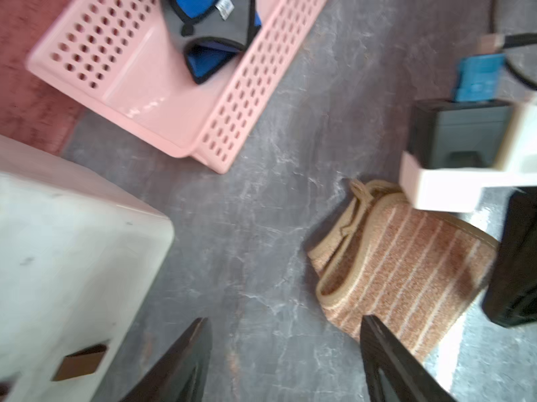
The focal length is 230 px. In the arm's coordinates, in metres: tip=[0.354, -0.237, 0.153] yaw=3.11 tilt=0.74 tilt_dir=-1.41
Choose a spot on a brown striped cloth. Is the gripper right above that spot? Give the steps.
Brown striped cloth: at (401, 261)
Going straight down, the gripper lands at: (311, 289)
Gap right in the image ≈ 0.086 m
Gap up in the image ≈ 0.025 m
Image right, in the arm's axes = (cos(yaw), sin(yaw)) = (cos(3.11), sin(3.11)) = (-1.000, 0.032)
Image up, in the arm's axes = (-sin(yaw), cos(yaw)) = (-0.032, -1.000)
Move = gap right × image right + gap up × image up = 0.086 × (-1.000, 0.032) + 0.025 × (-0.032, -1.000) = (-0.087, -0.022) m
New position = tip + move = (0.354, -0.237) + (-0.087, -0.022) = (0.267, -0.259) m
Distance to move = √((-0.087)² + (-0.022)²) = 0.090 m
Lined up (within 0.02 m)? 0.090 ≥ 0.02, so no
